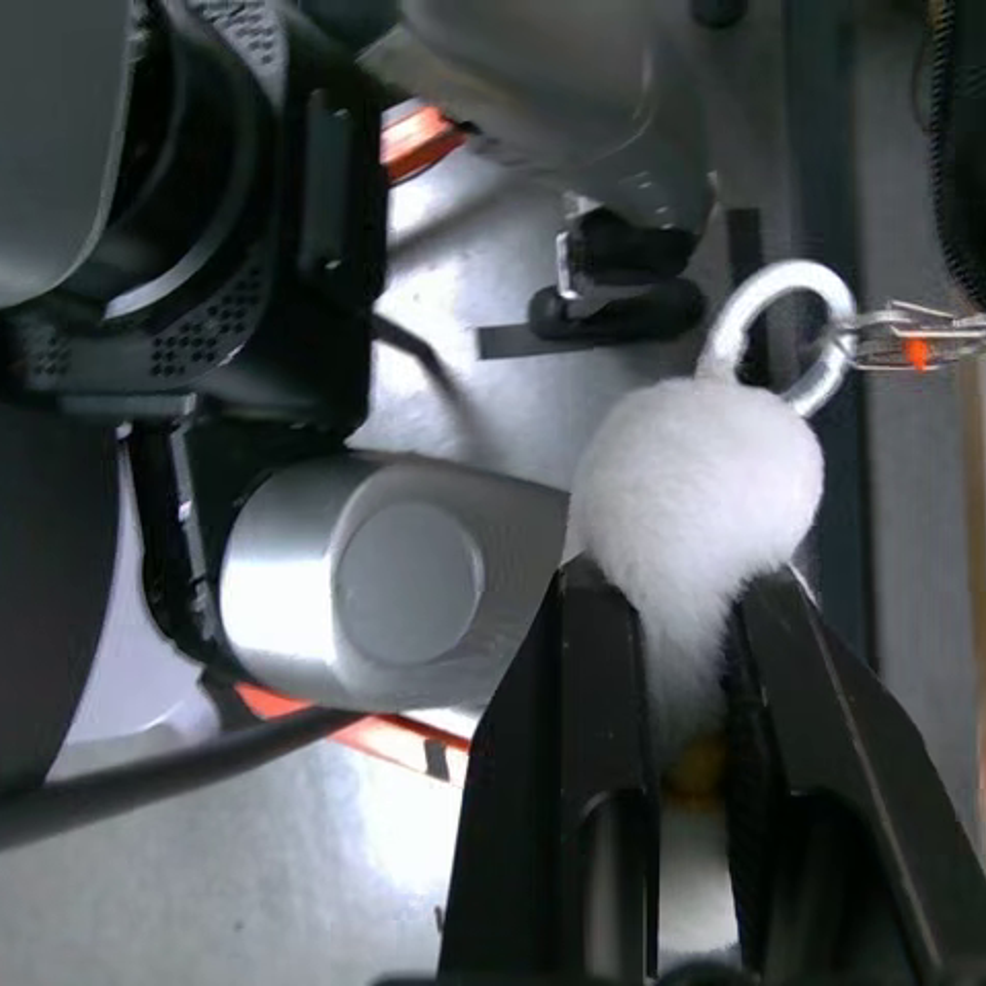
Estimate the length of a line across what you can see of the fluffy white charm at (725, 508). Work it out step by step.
Real size ≈ 2.6 cm
Edge pixels: (587, 445), (802, 544)
Apparent size = √((802 - 587)² + (544 - 445)²) = 237 px
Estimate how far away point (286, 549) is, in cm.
26.9
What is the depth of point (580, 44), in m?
0.354
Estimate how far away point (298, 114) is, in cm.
25.6
